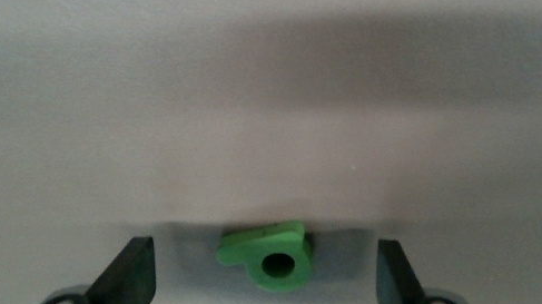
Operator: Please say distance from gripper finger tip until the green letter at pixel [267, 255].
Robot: Distance is 1.2 centimeters.
